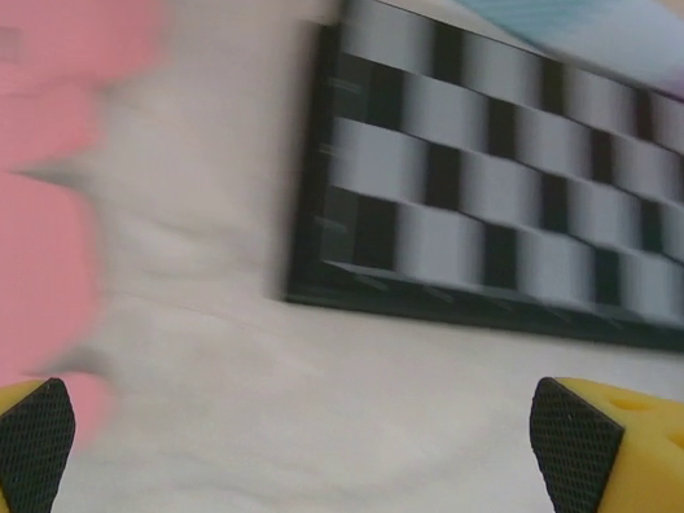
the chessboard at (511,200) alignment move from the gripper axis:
right: 0.127 meters, then down: 0.052 meters
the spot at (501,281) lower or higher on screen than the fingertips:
higher
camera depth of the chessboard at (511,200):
0.300 meters
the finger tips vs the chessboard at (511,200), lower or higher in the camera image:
lower
